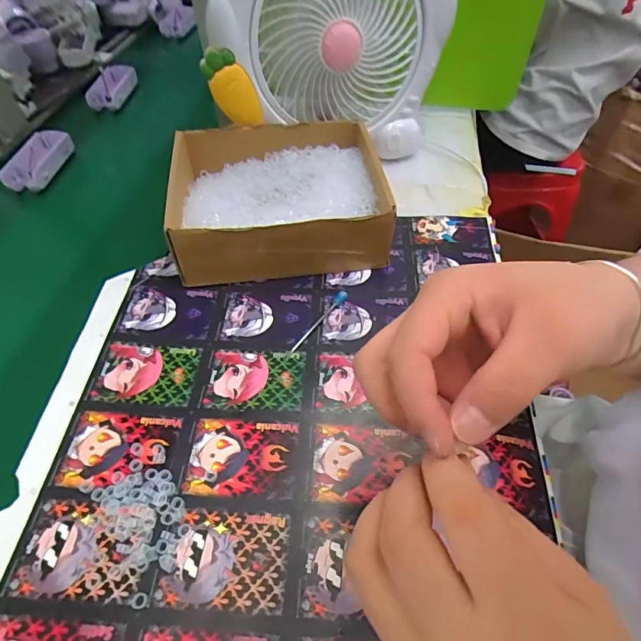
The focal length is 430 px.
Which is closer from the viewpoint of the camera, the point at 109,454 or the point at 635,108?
the point at 109,454

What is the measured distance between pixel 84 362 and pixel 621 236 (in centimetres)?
139.3

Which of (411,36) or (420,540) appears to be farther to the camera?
(411,36)

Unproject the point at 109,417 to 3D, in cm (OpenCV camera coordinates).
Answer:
(-16.7, 7.6, 33.8)

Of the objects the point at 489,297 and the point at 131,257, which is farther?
the point at 131,257

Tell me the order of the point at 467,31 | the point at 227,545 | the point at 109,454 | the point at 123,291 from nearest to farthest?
the point at 227,545, the point at 109,454, the point at 123,291, the point at 467,31

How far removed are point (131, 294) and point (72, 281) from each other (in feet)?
1.173

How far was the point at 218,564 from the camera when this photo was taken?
0.278 m

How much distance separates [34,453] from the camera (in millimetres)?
316

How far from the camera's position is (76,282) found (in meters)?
0.693

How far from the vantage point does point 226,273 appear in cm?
41.5

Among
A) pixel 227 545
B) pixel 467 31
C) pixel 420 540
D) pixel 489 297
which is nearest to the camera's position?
pixel 420 540

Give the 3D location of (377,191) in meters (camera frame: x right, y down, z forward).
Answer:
(0.058, -0.131, 0.434)

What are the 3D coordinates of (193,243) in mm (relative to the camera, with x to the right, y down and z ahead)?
(-112, -68, 378)

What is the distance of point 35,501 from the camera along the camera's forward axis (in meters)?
0.300

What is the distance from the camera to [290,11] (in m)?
0.422

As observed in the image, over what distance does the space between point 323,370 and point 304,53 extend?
0.334 m

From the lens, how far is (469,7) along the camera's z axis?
589 mm

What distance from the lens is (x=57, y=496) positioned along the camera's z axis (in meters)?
0.302

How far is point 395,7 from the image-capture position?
515 millimetres

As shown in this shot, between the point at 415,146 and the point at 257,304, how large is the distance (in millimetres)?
310

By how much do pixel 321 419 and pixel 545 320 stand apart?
0.204 meters

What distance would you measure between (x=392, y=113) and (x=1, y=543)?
543 mm
